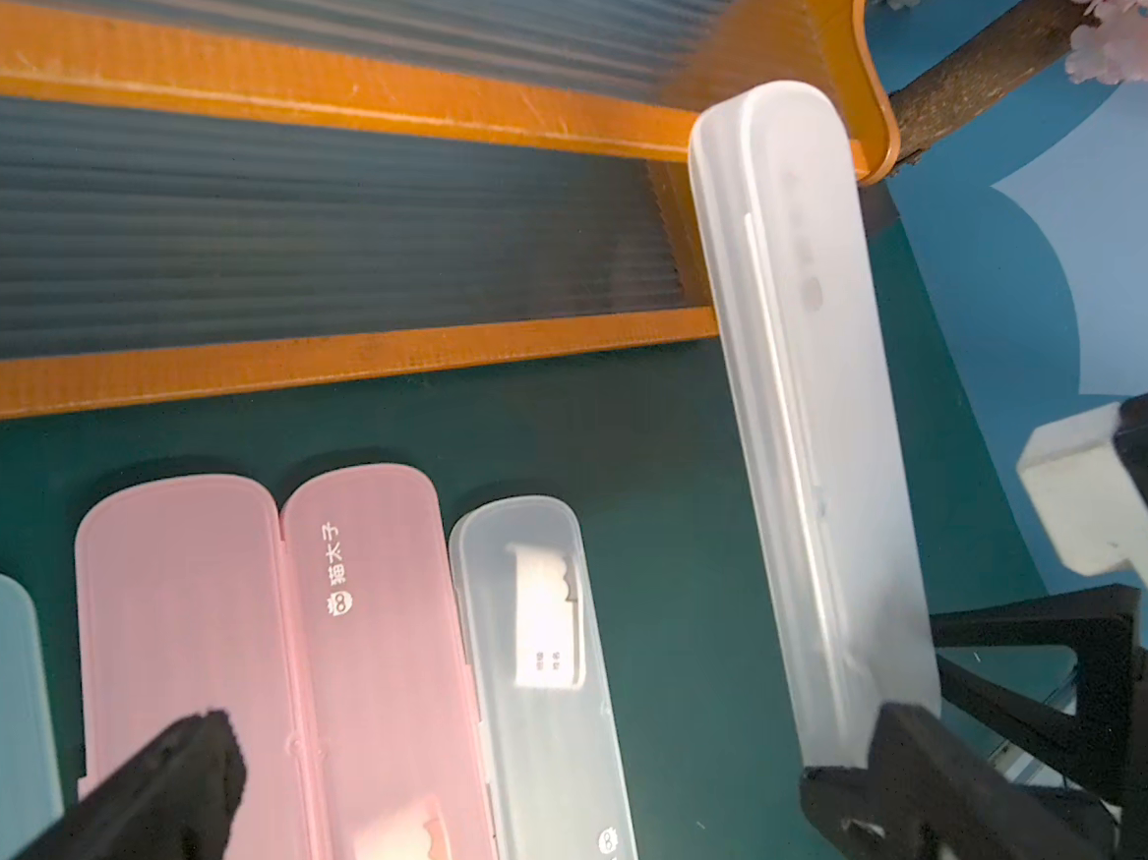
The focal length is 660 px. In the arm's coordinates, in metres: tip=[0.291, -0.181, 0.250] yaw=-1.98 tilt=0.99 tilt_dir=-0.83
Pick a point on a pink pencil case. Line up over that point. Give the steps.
Pink pencil case: at (282, 618)
Going straight down, the gripper lands at: (268, 666)
Error right in the picture: about 0.003 m
Error up in the picture: about 0.018 m
Picture right, in the arm's axes = (cos(yaw), sin(yaw)) = (cos(-1.98), sin(-1.98)) = (-0.398, -0.917)
Picture up, in the arm's axes = (-sin(yaw), cos(yaw)) = (0.917, -0.398)
Move = error right * picture right + error up * picture up = 0.003 * (-0.398, -0.917) + 0.018 * (0.917, -0.398) = (0.015, -0.010) m
New position = tip + move = (0.291, -0.181) + (0.015, -0.010) = (0.306, -0.191) m
Distance to move = sqrt(0.015^2 + (-0.010)^2) = 0.018 m
Lined up already (within 0.02 m)? 0.018 < 0.02, so yes
